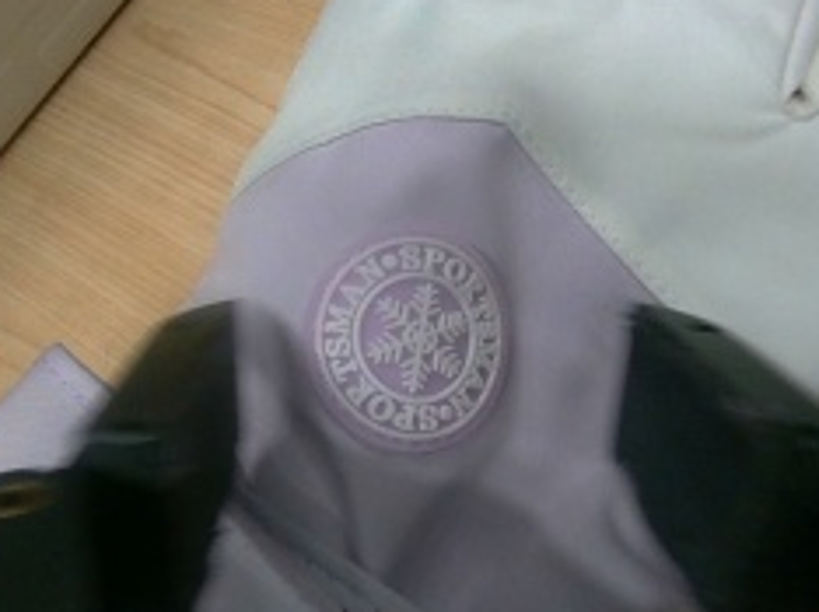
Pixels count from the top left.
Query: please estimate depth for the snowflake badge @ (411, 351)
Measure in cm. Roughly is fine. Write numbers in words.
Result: Ten centimetres
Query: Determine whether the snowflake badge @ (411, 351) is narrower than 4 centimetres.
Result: Yes
